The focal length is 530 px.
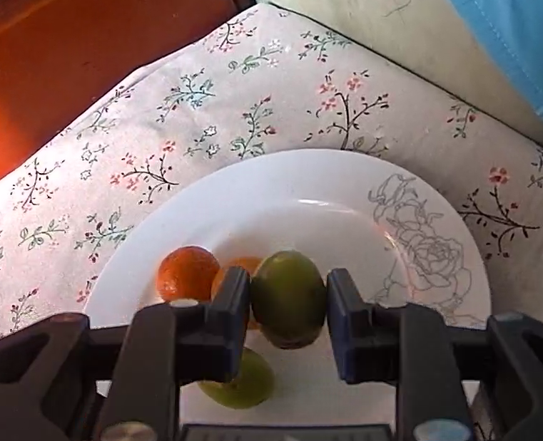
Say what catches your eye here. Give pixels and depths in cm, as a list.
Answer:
- green fruit [287, 306]: 13.4 cm
- plate [434, 246]: 23.4 cm

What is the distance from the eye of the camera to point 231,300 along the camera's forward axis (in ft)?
0.38

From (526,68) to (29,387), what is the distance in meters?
0.24

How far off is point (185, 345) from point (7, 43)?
36.2 centimetres

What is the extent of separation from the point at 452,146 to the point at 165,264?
0.16 m

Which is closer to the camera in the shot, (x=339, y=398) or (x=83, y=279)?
(x=339, y=398)

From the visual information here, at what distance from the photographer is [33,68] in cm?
38.7

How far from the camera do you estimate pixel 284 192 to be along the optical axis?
288 mm

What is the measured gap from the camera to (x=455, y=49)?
26.9cm

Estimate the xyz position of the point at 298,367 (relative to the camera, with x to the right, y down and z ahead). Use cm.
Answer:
(1.2, 6.6, 23.1)

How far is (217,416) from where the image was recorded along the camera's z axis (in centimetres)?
22.8

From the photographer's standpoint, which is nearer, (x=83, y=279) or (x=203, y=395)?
(x=203, y=395)

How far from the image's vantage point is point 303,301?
13.4 cm

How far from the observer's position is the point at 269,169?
0.30 meters

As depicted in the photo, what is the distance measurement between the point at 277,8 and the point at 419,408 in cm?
40.6

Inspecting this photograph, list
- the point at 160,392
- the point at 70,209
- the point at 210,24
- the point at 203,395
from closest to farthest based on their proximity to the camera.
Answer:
the point at 160,392
the point at 203,395
the point at 70,209
the point at 210,24

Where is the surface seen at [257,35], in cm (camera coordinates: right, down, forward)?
(-1.2, -14.6, 40.3)

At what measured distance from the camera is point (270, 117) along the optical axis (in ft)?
1.12
